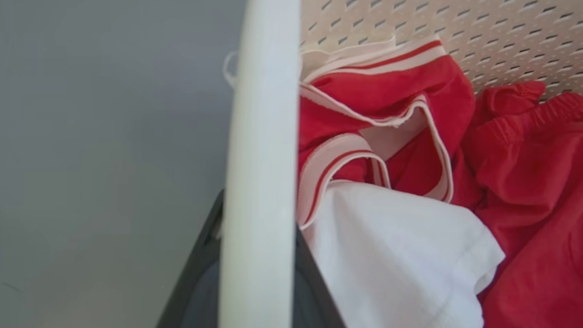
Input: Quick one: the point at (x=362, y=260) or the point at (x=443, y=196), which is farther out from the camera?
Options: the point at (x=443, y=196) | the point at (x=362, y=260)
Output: the point at (x=443, y=196)
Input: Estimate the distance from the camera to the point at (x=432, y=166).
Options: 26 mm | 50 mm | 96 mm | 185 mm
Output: 185 mm
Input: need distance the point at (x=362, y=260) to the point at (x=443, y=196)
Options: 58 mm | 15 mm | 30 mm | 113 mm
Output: 58 mm
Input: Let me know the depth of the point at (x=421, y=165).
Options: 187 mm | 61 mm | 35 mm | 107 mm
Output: 187 mm
